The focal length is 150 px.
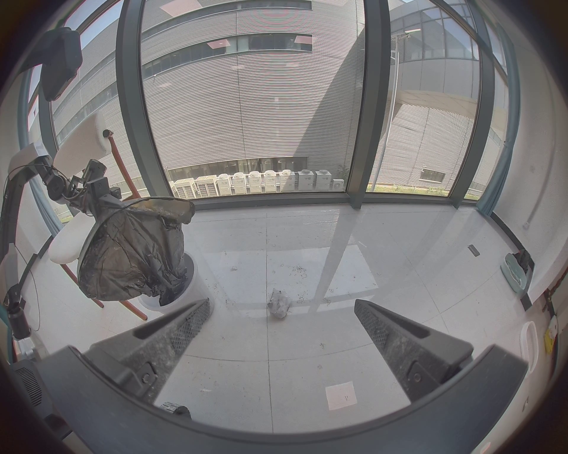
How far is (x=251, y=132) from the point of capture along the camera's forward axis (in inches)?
33.31

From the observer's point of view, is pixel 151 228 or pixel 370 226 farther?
pixel 370 226

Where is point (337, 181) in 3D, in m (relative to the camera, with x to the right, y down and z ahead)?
(0.411, -0.357, 1.120)

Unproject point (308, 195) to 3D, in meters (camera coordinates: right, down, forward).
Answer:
(0.179, -0.241, 1.131)

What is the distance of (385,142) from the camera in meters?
0.903

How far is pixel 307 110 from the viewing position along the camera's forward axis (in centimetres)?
78.2

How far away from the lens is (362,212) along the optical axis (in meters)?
1.072

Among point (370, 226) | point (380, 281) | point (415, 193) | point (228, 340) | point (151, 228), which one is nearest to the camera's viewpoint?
point (151, 228)

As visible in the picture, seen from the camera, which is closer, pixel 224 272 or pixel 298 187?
pixel 224 272

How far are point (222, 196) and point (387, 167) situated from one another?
1.335 m

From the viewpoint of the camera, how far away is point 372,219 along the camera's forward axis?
1.010 metres

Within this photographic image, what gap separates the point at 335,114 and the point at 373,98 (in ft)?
0.819

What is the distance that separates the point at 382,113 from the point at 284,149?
25.35 inches

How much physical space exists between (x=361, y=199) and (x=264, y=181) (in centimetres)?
72.1

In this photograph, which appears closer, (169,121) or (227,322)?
(227,322)

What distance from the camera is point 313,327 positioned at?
0.510 metres

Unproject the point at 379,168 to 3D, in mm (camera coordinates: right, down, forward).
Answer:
(748, -470, 1040)

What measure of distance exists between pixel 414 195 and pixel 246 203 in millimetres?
1532

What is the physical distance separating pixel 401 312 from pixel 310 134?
108.9cm

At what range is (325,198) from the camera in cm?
112.3

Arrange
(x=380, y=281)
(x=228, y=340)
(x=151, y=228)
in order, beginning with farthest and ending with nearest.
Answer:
(x=380, y=281), (x=228, y=340), (x=151, y=228)

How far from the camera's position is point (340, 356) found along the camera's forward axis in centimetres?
42.0

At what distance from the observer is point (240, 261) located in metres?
0.747
